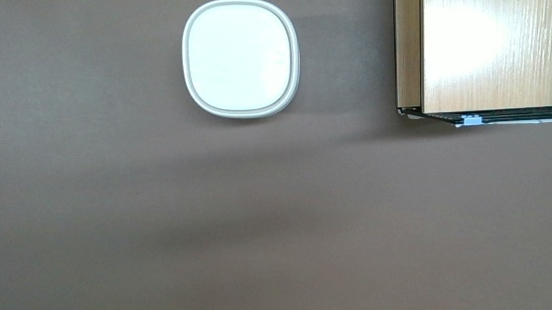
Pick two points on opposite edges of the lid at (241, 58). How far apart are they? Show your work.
Actual size ≈ 12.9 cm
Endpoints: (183, 58), (298, 58)
Size in the image = 298 - 183 = 115 px
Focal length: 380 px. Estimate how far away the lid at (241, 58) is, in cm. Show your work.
Depth = focal length * actual size / size in the image = 380 * 12.9 / 115 = 42.6 cm
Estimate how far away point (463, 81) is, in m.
0.41
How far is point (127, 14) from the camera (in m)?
0.55
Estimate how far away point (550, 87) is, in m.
0.41
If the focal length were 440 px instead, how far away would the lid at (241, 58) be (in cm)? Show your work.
Depth = focal length * actual size / size in the image = 440 * 12.9 / 115 = 49.4 cm
